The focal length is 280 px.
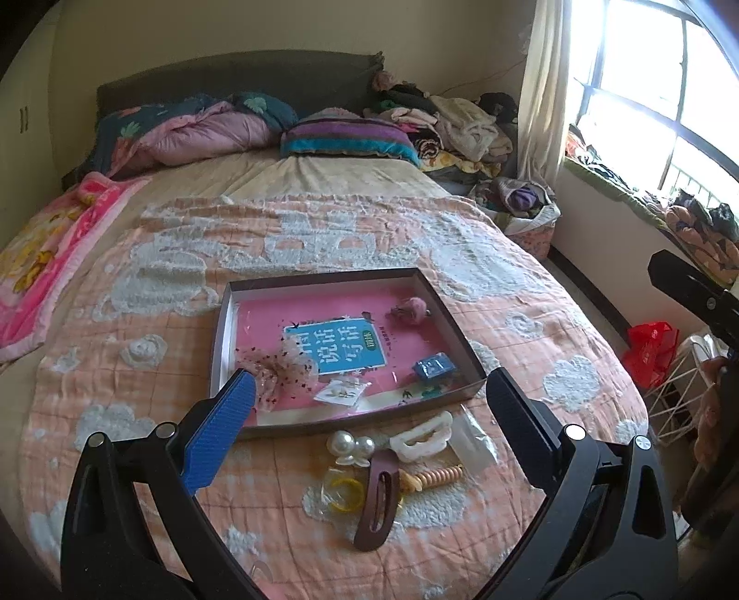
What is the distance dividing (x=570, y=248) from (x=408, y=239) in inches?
59.62

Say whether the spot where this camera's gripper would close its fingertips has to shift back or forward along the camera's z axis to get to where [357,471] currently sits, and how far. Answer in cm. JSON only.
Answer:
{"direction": "forward", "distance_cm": 10.5}

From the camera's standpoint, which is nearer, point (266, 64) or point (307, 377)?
point (307, 377)

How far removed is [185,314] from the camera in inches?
14.17

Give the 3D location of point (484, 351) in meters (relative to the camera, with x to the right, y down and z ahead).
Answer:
(0.166, 0.082, 0.379)

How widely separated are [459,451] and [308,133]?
1196mm

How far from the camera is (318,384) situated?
0.307 m

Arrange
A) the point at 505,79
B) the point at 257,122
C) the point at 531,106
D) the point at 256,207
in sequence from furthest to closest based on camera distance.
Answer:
the point at 505,79
the point at 531,106
the point at 257,122
the point at 256,207

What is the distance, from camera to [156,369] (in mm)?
280

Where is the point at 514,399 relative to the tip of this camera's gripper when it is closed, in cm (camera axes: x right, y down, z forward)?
(5.1, 0.2, -4.6)

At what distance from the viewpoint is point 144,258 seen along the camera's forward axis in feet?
1.453

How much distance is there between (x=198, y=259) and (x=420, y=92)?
191.3 centimetres

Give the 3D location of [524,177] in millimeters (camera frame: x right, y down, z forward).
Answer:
(1012, -756, 1533)

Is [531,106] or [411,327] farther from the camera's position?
[531,106]

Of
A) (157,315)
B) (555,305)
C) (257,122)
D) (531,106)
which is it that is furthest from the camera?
(531,106)

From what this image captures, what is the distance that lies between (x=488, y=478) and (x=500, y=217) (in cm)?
144.8

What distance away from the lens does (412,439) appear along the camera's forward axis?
0.256m

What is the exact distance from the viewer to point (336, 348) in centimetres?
35.4

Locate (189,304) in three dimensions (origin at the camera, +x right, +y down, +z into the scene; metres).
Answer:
(-0.277, 0.016, 0.377)

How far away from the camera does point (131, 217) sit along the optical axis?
58.6cm

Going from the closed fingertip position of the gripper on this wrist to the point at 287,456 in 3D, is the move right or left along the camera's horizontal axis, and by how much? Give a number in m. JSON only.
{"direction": "left", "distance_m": 0.080}

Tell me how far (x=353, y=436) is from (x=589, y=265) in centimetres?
181.0

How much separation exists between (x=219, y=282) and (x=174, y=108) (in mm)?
1093

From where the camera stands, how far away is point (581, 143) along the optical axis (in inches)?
54.17

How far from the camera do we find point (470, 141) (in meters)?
1.478

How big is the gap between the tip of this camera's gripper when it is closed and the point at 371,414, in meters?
0.150

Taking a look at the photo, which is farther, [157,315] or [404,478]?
[157,315]
